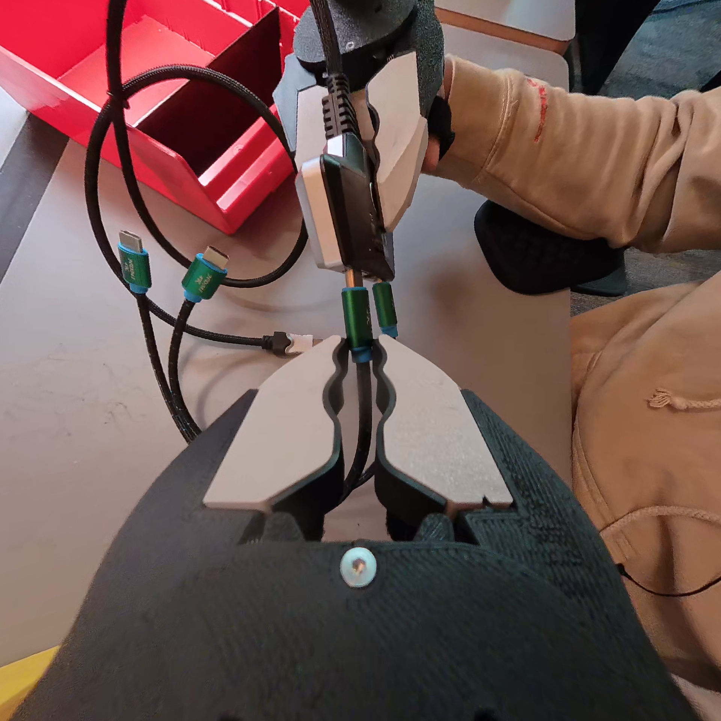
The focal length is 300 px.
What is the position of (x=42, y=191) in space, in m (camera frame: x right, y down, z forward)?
(-0.318, -0.169, 0.303)

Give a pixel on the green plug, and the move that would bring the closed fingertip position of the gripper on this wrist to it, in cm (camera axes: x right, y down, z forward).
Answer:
(354, 320), offset (-0.2, -0.8, -1.4)

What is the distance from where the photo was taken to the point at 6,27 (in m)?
0.285

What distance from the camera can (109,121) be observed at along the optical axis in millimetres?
184

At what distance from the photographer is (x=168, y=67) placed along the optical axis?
18.0cm

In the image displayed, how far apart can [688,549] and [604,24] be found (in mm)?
1033

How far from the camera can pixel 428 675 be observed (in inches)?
1.55

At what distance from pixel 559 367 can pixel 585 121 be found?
220 millimetres

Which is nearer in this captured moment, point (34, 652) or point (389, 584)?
point (389, 584)

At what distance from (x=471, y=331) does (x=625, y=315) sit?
0.557ft

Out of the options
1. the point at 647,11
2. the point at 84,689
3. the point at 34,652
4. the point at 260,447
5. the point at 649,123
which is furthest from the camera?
the point at 647,11

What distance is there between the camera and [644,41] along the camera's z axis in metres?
1.606

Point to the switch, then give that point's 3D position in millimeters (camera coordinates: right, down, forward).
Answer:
(345, 218), at (-6, -58, 124)

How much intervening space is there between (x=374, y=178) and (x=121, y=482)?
0.298m

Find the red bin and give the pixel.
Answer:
(202,167)

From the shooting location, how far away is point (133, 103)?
33.3cm

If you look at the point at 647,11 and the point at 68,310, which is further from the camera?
the point at 647,11

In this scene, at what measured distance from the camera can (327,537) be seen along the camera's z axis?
25.8 cm

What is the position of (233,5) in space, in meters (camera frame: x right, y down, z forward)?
(-0.129, -0.360, 0.307)

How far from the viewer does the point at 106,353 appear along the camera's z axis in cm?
27.4

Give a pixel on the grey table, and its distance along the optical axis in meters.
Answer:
(70, 370), 0.267 meters
